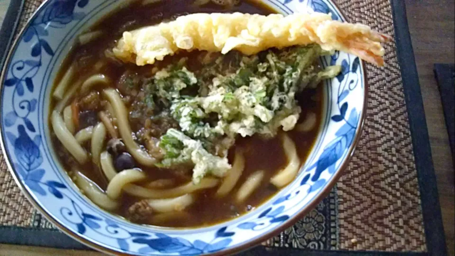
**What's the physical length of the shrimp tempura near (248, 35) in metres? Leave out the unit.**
0.157

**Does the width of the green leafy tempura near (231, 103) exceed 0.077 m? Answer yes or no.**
no

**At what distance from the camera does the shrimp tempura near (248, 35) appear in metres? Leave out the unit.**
0.335

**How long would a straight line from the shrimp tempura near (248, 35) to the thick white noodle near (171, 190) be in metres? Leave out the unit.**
0.099

